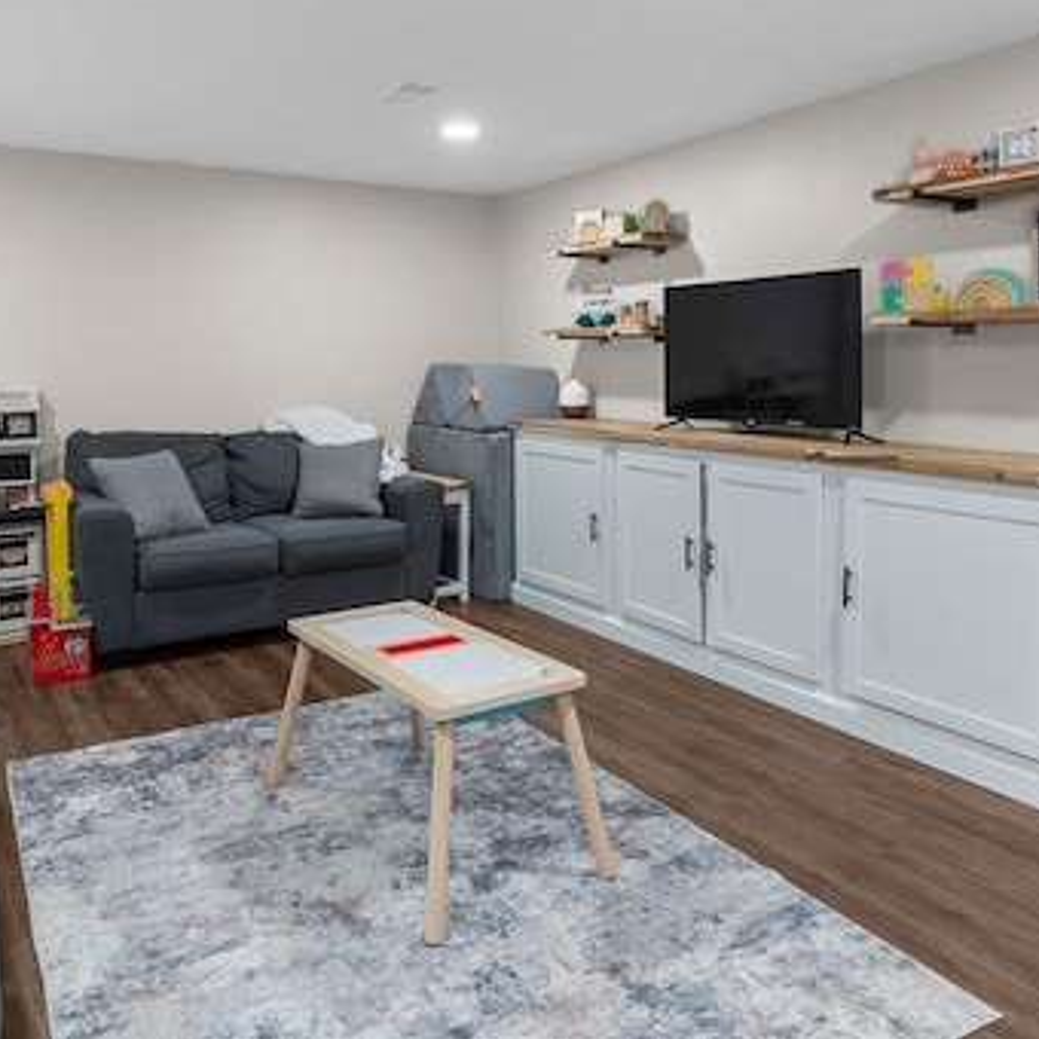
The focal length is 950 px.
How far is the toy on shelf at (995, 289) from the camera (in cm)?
321.3
